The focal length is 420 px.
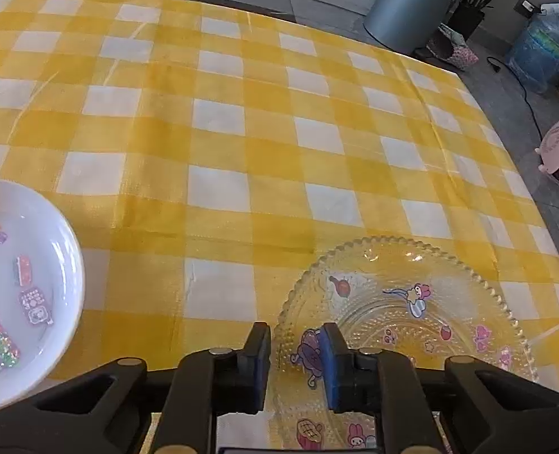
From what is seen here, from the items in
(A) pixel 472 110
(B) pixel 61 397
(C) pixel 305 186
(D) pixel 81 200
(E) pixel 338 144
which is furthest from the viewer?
(A) pixel 472 110

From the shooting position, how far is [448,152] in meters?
0.287

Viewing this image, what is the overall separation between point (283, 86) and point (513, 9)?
194.8 centimetres

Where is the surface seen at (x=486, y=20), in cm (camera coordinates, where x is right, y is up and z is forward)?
(96.2, 98.2, 163.0)

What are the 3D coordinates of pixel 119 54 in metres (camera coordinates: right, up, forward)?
(-0.100, 0.107, 0.232)

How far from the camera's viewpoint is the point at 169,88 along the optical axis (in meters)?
0.228

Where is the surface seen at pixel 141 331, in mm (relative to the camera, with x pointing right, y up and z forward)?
(-51, -38, 146)

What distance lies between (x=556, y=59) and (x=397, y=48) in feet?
3.102

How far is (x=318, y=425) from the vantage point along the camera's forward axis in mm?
141

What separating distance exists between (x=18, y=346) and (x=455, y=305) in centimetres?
18.7

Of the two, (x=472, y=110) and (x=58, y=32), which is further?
(x=472, y=110)

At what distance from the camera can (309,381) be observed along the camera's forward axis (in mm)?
150

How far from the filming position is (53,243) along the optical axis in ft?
0.469

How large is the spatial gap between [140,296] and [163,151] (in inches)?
3.08

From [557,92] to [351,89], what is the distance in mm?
2274

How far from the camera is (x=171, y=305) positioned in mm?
157

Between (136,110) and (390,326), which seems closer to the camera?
(390,326)

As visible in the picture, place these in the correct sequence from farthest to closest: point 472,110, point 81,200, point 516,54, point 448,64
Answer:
point 516,54
point 448,64
point 472,110
point 81,200

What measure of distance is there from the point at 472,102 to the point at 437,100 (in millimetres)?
61

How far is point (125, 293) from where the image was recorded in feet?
0.502

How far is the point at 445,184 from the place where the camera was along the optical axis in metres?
0.263

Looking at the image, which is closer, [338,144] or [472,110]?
[338,144]

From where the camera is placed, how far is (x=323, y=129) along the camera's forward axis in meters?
0.251
